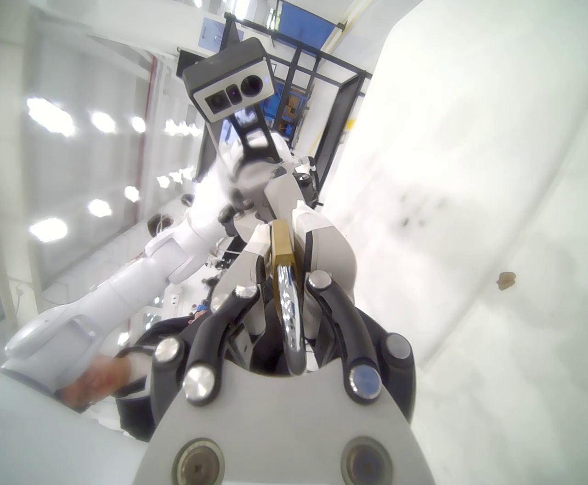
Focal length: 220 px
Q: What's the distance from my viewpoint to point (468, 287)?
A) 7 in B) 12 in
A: A
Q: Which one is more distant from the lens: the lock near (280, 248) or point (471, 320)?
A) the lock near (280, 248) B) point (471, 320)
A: B
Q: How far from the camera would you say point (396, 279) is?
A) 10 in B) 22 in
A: A
